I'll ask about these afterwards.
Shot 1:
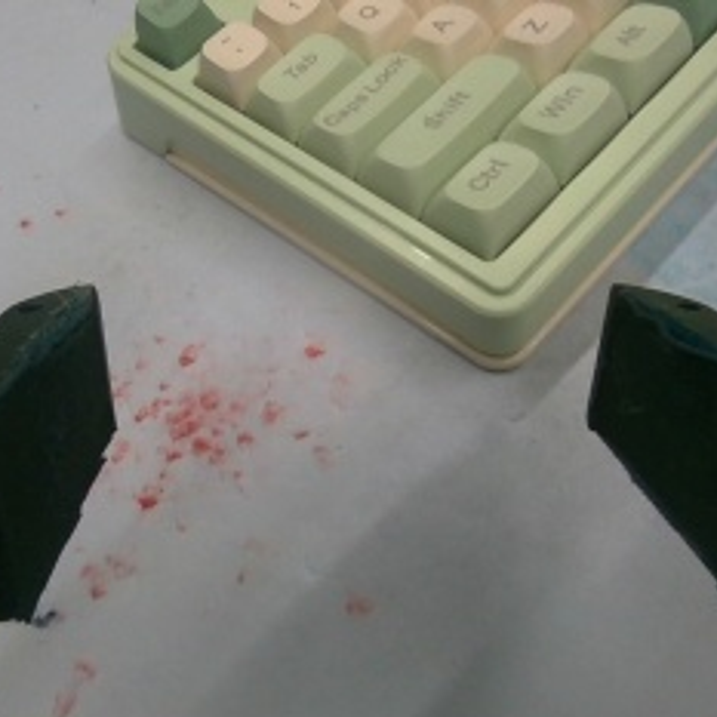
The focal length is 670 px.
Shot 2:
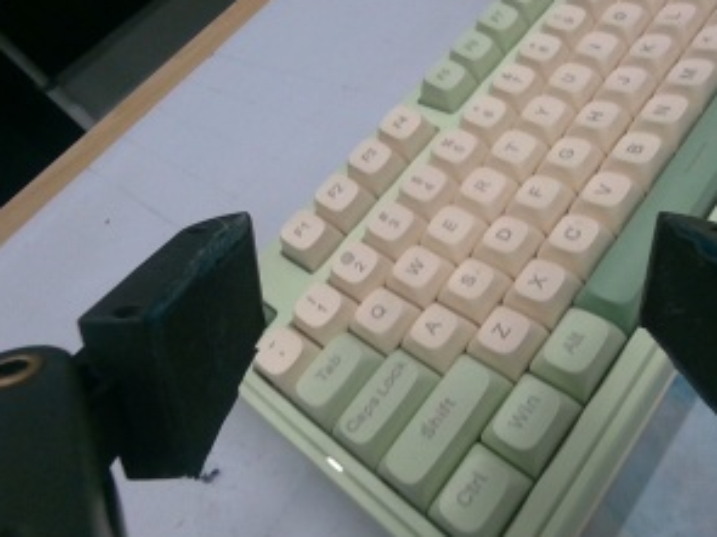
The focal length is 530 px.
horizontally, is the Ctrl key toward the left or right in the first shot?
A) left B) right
B
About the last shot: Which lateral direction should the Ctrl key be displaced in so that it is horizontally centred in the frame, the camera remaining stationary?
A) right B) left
B
